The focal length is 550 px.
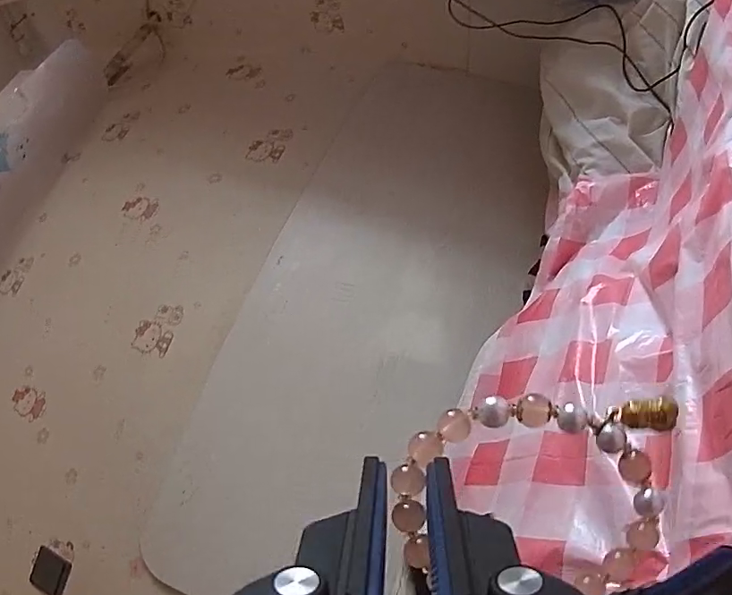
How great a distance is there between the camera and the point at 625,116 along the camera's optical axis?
754 mm

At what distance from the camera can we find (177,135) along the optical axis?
4.575 ft

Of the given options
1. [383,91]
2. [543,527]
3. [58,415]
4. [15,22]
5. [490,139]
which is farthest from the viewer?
[15,22]

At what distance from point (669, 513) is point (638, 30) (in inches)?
28.91

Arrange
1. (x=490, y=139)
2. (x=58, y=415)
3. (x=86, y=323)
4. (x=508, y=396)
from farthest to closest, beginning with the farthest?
(x=490, y=139) > (x=86, y=323) > (x=58, y=415) > (x=508, y=396)

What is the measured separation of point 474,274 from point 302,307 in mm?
336

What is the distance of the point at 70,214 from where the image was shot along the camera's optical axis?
4.274 feet

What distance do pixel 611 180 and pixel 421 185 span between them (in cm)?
49.8

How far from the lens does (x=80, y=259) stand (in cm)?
121.9

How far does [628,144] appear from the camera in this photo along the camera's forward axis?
29.41 inches

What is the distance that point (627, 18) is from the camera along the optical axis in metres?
0.75

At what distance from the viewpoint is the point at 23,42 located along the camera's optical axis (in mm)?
1671

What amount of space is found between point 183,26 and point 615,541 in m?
1.74

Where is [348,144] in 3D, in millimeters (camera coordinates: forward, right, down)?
(1268, -44, -361)

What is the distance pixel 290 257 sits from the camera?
1121mm

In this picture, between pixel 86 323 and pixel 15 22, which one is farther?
pixel 15 22

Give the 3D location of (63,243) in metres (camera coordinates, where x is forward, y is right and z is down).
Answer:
(1.253, -0.771, -0.149)

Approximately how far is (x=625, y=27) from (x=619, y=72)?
0.281 ft

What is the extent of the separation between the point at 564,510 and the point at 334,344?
2.009 ft

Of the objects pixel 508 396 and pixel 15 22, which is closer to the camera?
pixel 508 396

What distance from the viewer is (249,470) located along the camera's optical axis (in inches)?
35.52

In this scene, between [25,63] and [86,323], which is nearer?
[86,323]

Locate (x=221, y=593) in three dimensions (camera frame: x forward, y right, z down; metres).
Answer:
(0.797, -0.249, 0.484)
